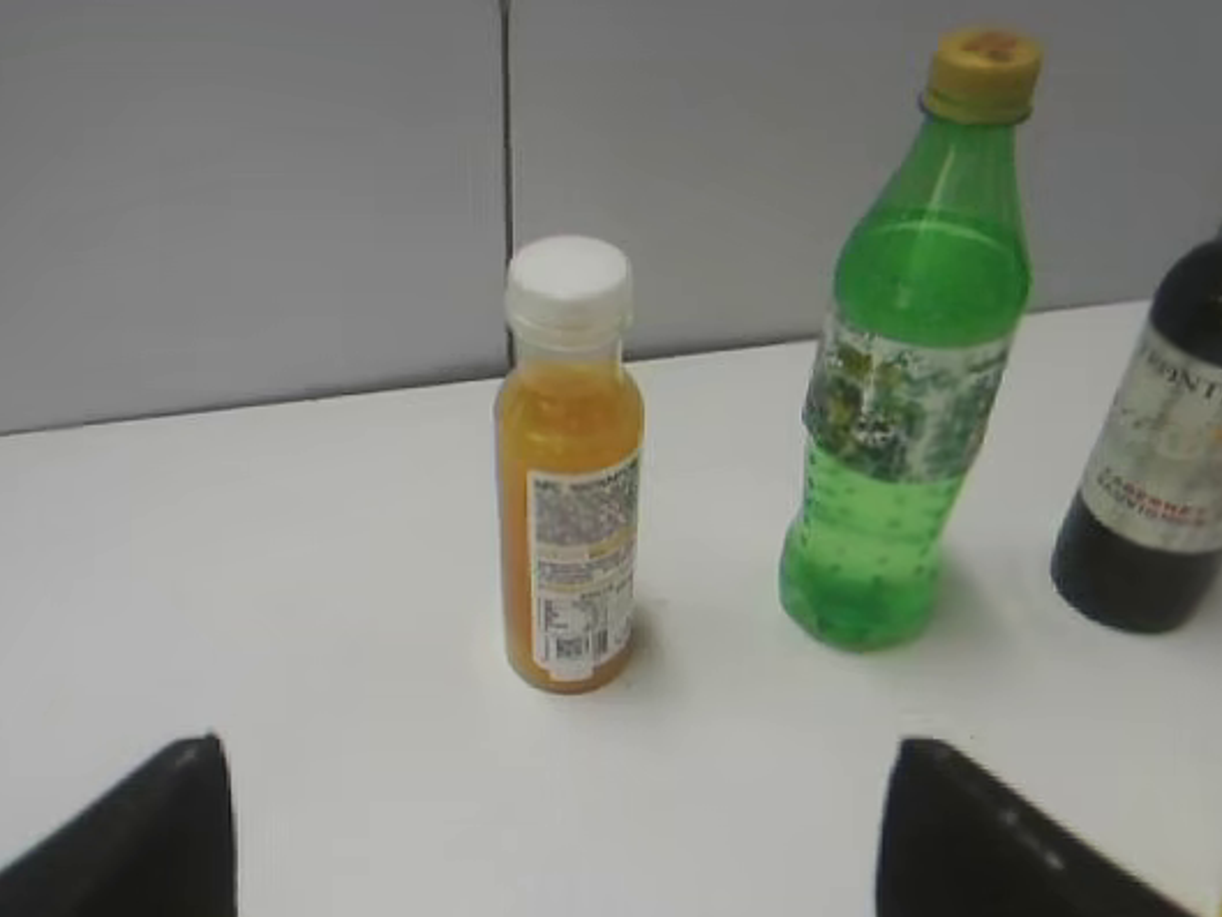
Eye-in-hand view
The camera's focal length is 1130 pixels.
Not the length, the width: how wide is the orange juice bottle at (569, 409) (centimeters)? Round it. Approximately 5 cm
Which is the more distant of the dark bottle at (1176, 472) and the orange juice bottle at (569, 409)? The dark bottle
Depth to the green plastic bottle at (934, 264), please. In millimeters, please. Approximately 341 mm
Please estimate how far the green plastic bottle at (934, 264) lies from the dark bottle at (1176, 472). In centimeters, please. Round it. Approximately 14 cm
